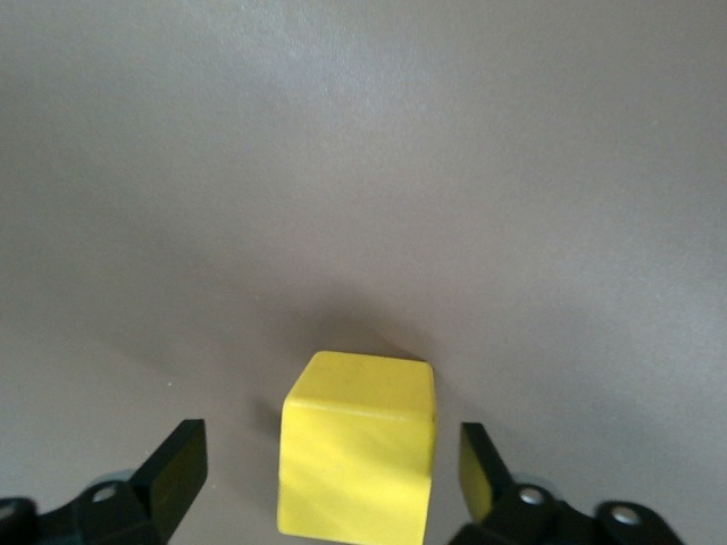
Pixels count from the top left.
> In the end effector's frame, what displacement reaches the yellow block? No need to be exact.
0 inches right, 1 inch up, 1 inch back
